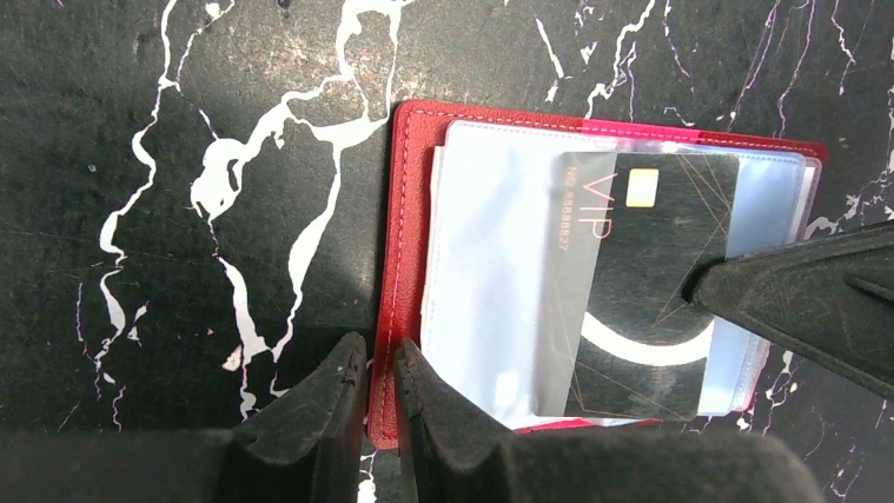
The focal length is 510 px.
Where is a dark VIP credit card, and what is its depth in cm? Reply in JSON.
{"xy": [638, 223], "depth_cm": 15.3}
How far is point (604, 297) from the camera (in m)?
0.159
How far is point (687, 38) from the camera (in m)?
0.153
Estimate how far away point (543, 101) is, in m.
0.145
